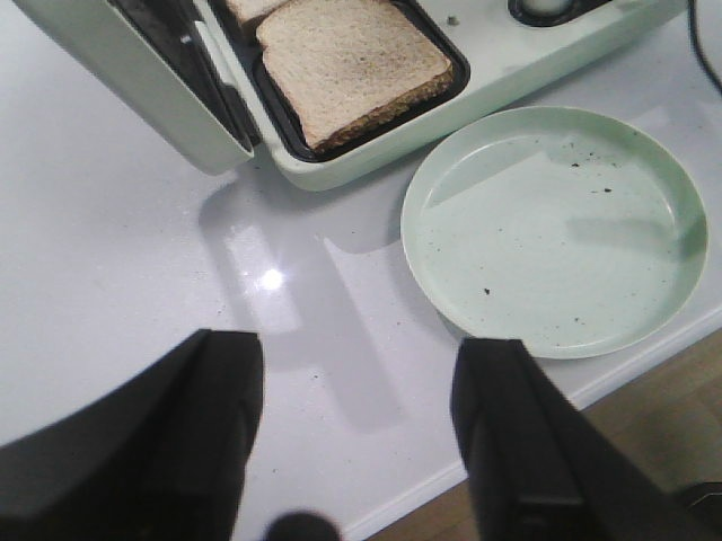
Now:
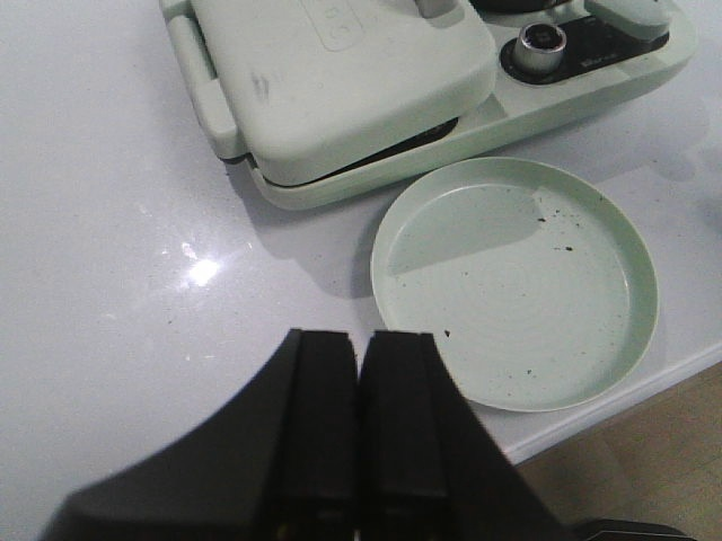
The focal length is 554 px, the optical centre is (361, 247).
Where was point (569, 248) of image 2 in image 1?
[607, 190]
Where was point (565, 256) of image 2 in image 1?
[604, 198]
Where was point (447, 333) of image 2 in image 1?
[487, 291]
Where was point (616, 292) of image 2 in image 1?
[663, 228]
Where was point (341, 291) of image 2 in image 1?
[377, 263]
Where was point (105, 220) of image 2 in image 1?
[152, 226]
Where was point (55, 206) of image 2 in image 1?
[107, 219]
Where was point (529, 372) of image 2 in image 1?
[577, 320]
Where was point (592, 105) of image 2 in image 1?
[614, 38]
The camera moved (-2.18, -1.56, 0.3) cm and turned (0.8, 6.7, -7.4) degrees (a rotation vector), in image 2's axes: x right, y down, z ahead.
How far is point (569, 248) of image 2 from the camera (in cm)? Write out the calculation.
Match in image 1: (607, 190)
Lens distortion: small
Without the rotation = (607, 190) rotated by (-0.8, -6.7, 7.4) degrees = (537, 227)
Disparity in x = 537 - 569 = -32 px
Pixels from centre = 537 - 361 = 176 px
Depth = (focal length * move right - pixels from centre * move ahead) / disparity = (554 * (-2.18) - 176 * 0.3) / (-32) = (-1207.72 - 52.8) / (-32) = -1260.52 / (-32) = 39.4 cm
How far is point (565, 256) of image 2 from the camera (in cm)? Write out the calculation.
Match in image 1: (604, 198)
Lens distortion: small
Without the rotation = (604, 198) rotated by (-0.8, -6.7, 7.4) degrees = (534, 234)
Disparity in x = 534 - 565 = -31 px
Pixels from centre = 534 - 361 = 173 px
Depth = (focal length * move right - pixels from centre * move ahead) / disparity = (554 * (-2.18) - 173 * 0.3) / (-31) = (-1207.72 - 51.9) / (-31) = -1259.62 / (-31) = 40.6 cm
